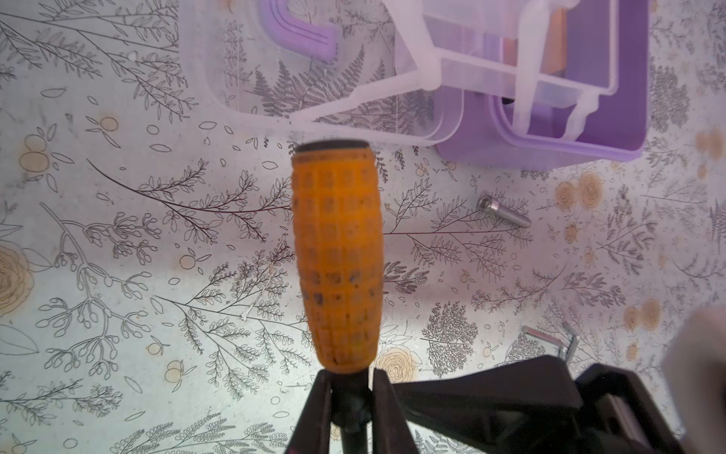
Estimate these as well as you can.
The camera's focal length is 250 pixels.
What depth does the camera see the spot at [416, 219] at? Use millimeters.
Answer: 220 mm
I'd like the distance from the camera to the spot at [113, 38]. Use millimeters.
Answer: 155 mm
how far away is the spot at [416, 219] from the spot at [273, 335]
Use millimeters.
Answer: 143 mm
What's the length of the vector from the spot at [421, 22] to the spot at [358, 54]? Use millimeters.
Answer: 130 mm
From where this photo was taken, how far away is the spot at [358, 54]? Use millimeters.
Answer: 202 mm
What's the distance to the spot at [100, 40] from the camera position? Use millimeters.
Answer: 154 mm
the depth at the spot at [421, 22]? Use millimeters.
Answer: 91 mm
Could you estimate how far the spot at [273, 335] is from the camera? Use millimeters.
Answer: 186 mm
